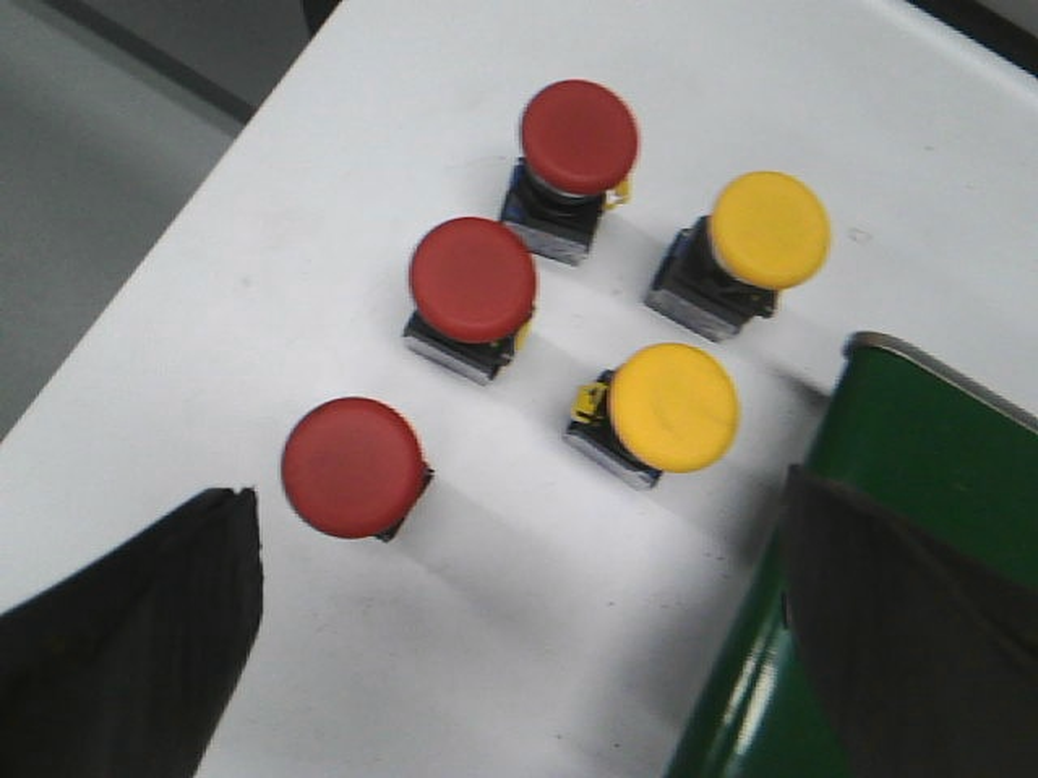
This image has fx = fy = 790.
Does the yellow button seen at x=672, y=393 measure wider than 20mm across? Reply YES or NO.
YES

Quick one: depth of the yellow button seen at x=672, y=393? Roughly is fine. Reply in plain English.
About 232mm from the camera.

